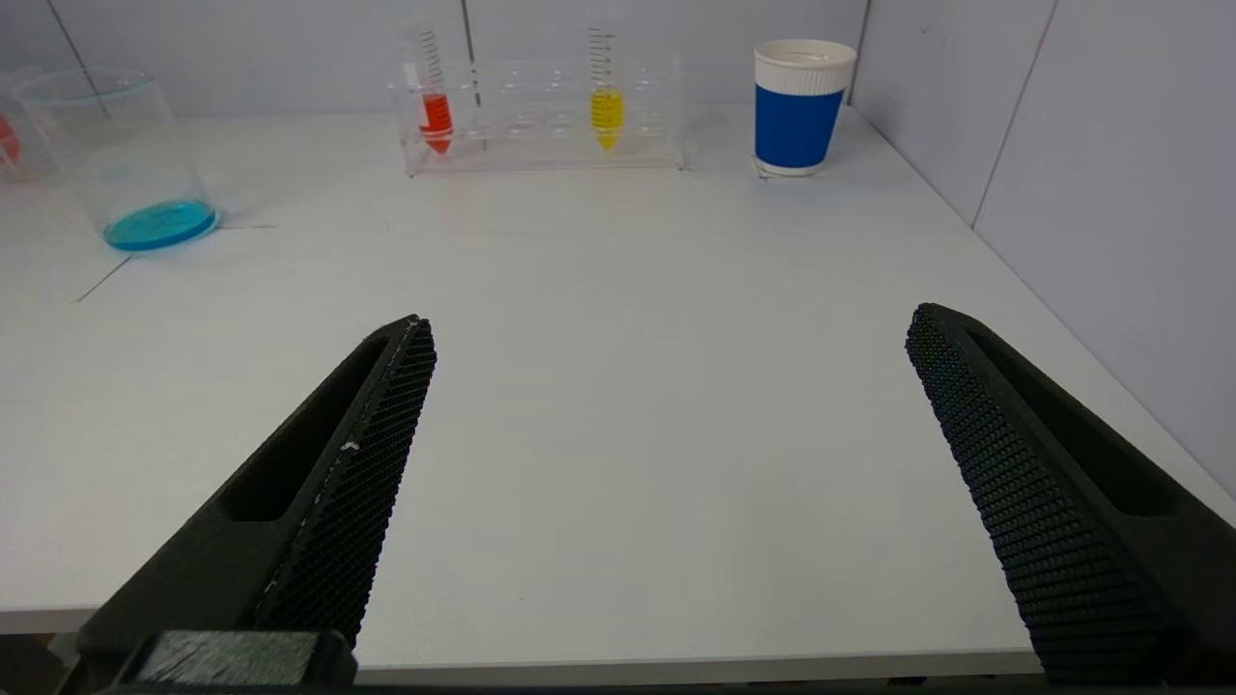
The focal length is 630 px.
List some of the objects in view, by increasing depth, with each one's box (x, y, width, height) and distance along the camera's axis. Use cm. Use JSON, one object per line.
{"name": "clear plastic cup", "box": [15, 69, 204, 182], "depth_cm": 38.8}
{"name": "blue white paper cup", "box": [755, 40, 102, 136], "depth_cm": 46.7}
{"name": "test tube", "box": [401, 22, 52, 131], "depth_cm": 49.7}
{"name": "test tube", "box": [588, 0, 36, 152], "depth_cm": 51.4}
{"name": "clear test tube rack", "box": [390, 0, 297, 176], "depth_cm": 60.2}

